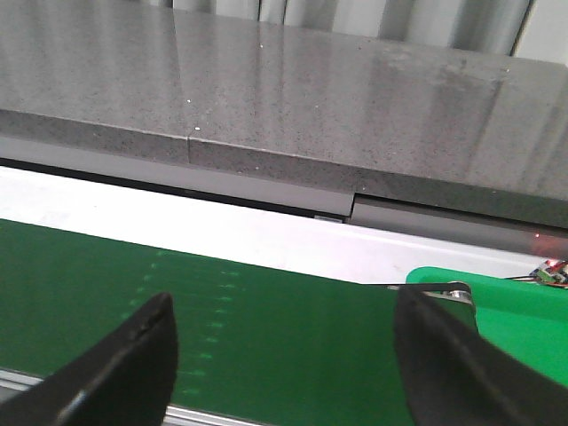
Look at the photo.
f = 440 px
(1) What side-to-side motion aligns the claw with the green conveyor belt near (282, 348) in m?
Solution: Left: 0.003 m.
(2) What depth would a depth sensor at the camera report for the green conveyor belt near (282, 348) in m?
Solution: Roughly 0.343 m.
